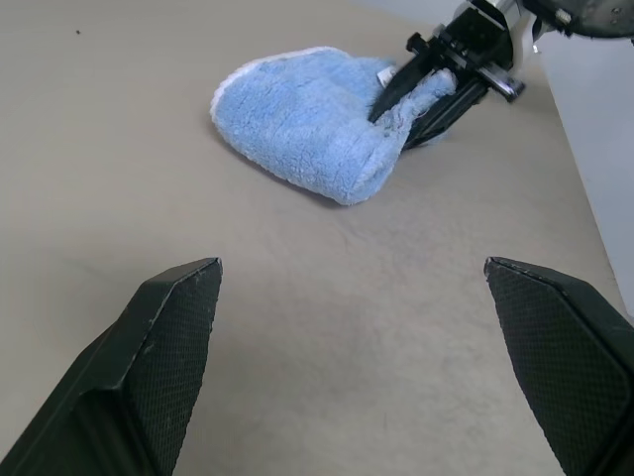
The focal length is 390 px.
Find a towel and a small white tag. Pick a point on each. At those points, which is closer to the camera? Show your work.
Towel: pixel (291, 111), depth: about 23.6 cm
Small white tag: pixel (386, 74), depth: about 28.6 cm
Comparison: 23.6 < 28.6
Answer: towel
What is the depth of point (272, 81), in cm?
24.4
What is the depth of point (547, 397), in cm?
7.6
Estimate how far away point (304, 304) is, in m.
0.19
